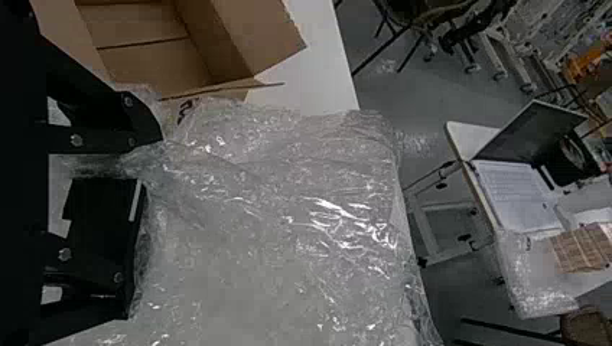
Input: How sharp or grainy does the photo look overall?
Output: The photo looks somewhat soft and grainy, with little fine detail.
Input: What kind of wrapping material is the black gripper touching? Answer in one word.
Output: Bubblewrap
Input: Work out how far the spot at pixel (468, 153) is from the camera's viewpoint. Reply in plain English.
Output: Around 99 cm.
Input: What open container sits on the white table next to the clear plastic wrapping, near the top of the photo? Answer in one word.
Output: Box
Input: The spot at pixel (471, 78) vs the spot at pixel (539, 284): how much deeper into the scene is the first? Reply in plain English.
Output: Something like 231 cm.
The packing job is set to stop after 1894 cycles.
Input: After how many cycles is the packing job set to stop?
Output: 1894 cycles
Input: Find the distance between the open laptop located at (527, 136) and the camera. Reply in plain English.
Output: It's about 95 cm away.
